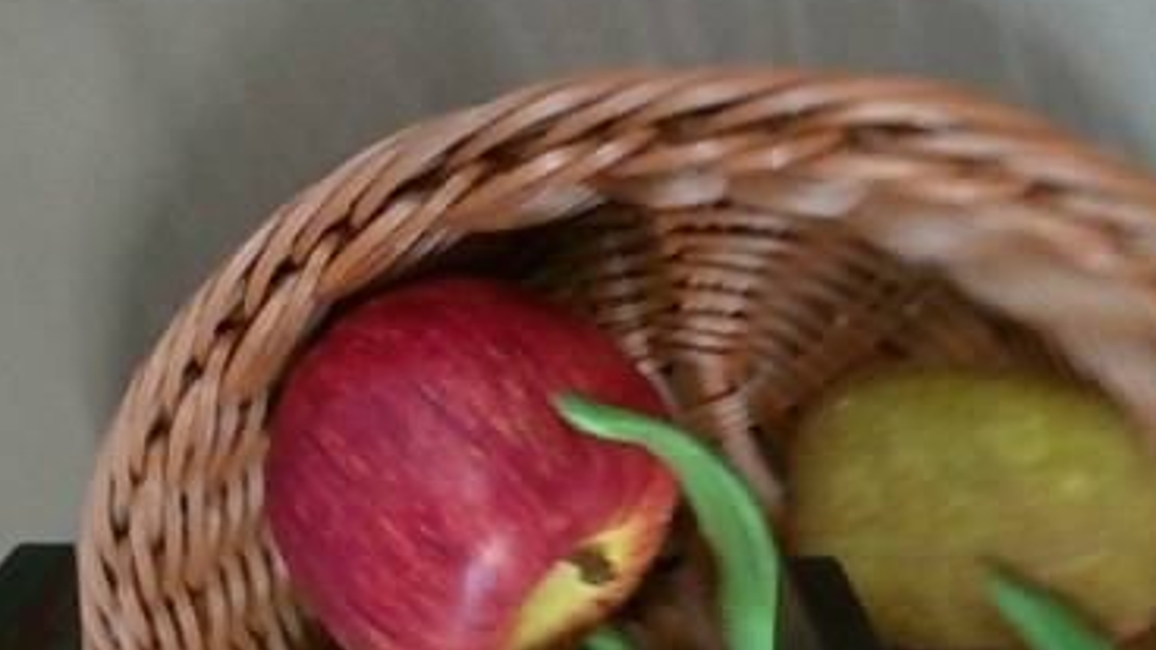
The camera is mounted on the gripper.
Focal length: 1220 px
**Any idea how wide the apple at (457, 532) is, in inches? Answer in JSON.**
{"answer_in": 2.8}

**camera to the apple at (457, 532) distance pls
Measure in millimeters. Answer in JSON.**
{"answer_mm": 196}

